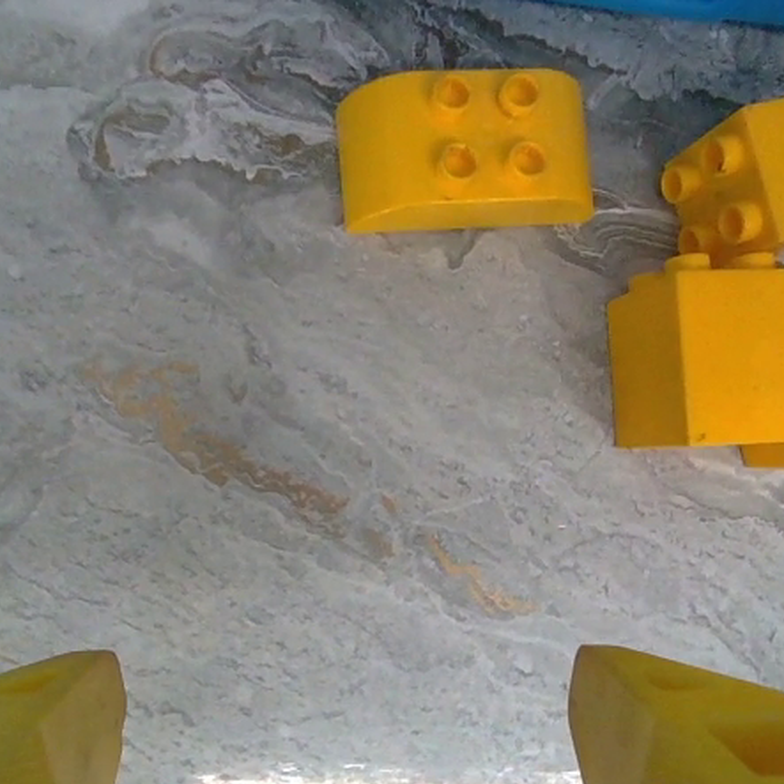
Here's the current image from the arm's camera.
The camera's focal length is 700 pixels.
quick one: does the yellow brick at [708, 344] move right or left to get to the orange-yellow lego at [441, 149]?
left

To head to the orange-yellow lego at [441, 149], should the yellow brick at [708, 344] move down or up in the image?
up

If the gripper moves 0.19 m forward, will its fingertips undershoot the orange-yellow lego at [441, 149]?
no

